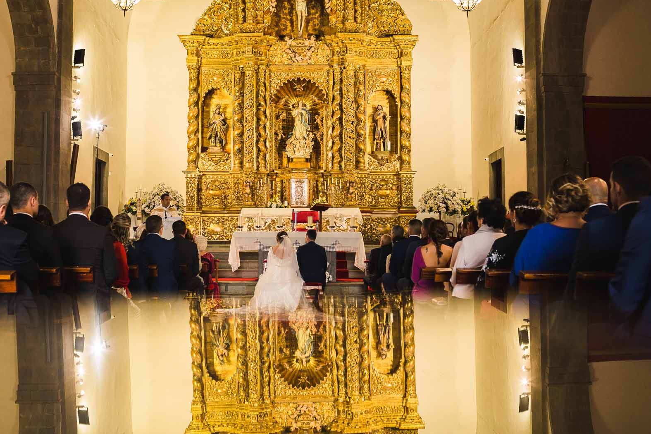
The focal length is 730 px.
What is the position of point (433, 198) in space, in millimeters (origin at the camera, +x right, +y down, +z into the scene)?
(2524, -439, 17271)

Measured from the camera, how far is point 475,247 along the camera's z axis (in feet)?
21.2

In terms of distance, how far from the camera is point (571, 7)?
440 inches

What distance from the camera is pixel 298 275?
29.5 ft

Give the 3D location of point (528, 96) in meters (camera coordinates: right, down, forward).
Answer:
(3.27, -1.95, 11.99)

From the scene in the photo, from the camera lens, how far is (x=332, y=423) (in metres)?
1.80

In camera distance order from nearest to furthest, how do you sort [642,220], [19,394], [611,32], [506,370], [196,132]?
[19,394] < [506,370] < [642,220] < [611,32] < [196,132]

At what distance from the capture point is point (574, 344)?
9.86 feet

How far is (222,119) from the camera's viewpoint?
1707 centimetres

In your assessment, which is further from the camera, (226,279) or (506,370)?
(226,279)

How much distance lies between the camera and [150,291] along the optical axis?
319 inches

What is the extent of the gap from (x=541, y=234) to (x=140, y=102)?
14441 mm

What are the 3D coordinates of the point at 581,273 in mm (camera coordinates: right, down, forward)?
(1499, 329, 4348)

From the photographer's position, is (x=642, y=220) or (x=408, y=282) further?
(x=408, y=282)

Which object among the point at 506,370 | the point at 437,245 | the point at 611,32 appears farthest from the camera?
the point at 611,32

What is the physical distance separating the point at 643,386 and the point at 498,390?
1.38 feet

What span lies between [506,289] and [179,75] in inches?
547

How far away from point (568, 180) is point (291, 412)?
3.60 meters

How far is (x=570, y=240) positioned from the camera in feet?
16.5

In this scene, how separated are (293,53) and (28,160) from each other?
7.80 metres

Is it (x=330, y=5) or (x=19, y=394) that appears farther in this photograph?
(x=330, y=5)

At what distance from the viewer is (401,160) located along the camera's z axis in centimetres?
1712

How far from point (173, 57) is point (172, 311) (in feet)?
44.6
